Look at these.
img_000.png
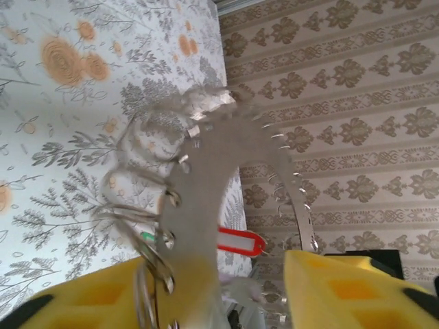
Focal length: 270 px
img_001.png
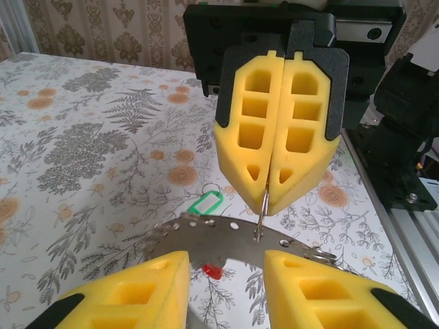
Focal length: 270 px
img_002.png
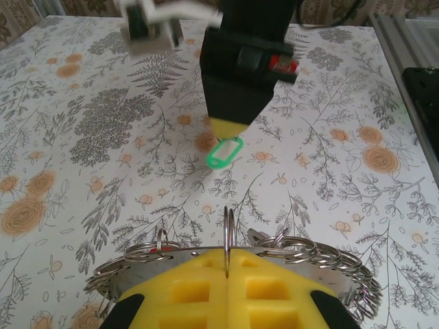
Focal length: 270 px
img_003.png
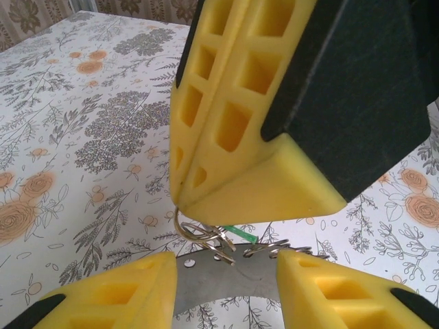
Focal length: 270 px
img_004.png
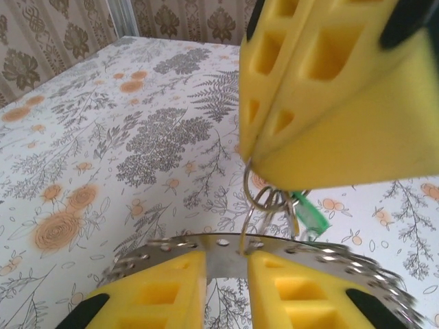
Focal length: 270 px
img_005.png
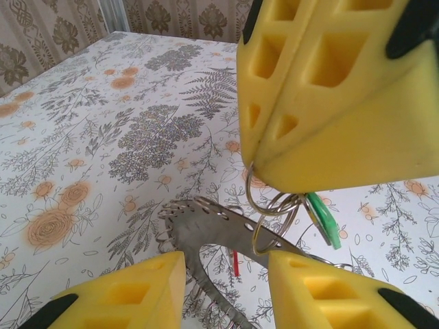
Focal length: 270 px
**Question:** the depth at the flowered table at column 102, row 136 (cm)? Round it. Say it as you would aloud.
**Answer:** thirty-six centimetres

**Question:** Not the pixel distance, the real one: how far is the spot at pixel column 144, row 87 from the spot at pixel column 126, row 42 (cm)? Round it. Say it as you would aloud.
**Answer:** twenty-two centimetres

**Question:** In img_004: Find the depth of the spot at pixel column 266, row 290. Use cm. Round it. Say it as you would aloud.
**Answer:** six centimetres

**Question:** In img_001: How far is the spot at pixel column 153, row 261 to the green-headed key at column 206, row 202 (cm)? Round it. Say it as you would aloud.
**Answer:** twenty-four centimetres

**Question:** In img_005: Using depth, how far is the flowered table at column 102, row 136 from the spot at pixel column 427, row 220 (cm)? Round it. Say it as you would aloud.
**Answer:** thirty-eight centimetres

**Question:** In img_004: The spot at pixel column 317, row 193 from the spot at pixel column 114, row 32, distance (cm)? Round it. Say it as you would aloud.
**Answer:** sixty-five centimetres

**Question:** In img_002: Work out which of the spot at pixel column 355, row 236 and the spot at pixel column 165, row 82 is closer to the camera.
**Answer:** the spot at pixel column 355, row 236

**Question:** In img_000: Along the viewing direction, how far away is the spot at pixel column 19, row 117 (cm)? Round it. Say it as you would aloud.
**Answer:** twenty-two centimetres

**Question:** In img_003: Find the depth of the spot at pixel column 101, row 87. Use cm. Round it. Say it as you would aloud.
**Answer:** thirty-nine centimetres

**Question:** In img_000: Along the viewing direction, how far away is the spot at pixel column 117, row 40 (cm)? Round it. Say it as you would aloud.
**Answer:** thirty-three centimetres

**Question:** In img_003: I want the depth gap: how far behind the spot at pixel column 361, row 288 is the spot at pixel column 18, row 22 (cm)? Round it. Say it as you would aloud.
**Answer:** forty-five centimetres

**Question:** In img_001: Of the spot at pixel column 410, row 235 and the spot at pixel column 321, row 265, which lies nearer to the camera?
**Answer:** the spot at pixel column 321, row 265

